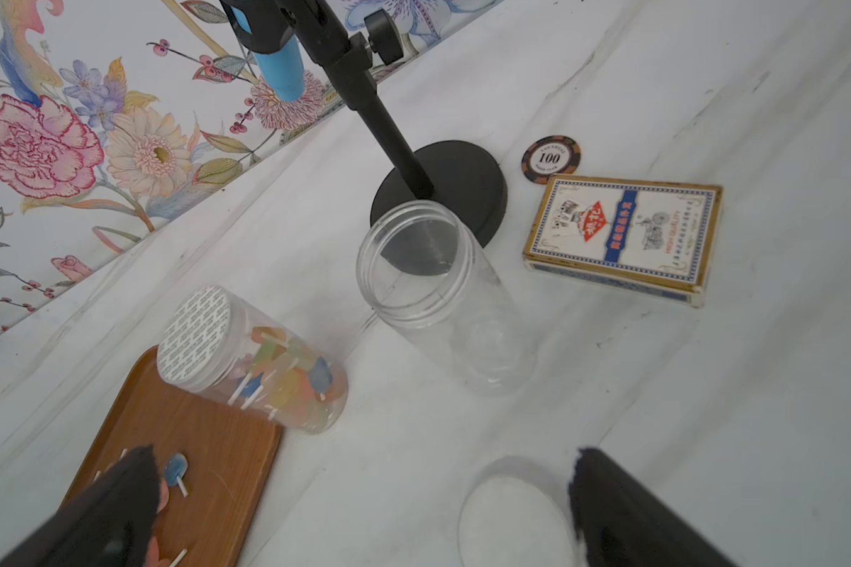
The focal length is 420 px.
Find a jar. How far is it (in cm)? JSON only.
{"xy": [229, 356], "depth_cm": 22.0}
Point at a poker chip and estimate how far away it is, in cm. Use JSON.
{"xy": [552, 156], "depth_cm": 30.4}
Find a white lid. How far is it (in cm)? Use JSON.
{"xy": [200, 322], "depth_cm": 23.1}
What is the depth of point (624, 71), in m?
0.31
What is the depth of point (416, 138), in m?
0.40
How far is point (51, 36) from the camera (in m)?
0.43
